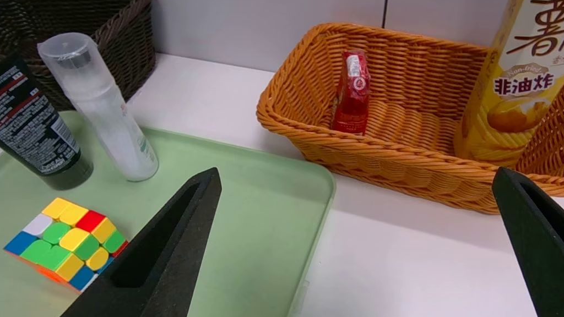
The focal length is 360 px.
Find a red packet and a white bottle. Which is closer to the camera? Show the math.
Red packet: pixel (350, 121), depth ≈ 36.9 cm
White bottle: pixel (68, 50), depth ≈ 27.5 cm
Compare the depths: 27.5 < 36.9
Closer: white bottle
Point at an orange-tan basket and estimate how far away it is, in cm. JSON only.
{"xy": [425, 69], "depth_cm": 41.9}
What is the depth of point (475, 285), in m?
0.325
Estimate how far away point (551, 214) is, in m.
0.098
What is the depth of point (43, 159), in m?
0.349
